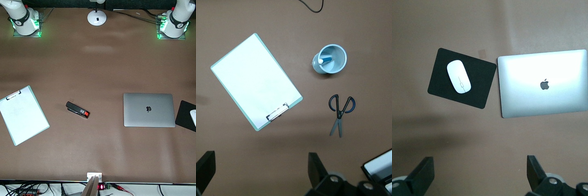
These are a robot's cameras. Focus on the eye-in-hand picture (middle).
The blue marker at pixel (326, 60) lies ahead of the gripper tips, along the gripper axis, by 37 centimeters.
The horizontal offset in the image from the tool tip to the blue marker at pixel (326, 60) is 18 centimeters to the right.
